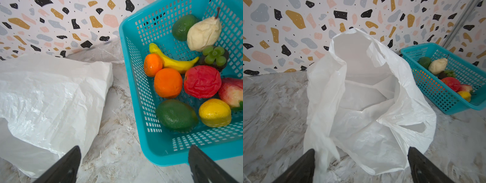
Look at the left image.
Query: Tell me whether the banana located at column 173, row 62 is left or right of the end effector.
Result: Right
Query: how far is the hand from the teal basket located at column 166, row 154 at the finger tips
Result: Around 4.0 inches
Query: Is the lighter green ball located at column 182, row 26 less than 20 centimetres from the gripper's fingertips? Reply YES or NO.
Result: NO
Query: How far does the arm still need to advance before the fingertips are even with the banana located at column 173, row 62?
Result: Around 8.9 inches
